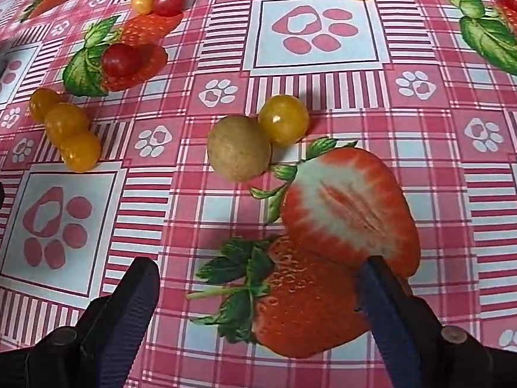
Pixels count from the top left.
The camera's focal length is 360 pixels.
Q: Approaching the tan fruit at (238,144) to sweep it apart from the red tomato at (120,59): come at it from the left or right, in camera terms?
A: left
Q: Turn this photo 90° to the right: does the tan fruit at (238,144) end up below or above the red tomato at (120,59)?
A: below
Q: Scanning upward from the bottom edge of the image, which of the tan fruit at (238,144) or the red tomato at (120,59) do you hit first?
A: the tan fruit
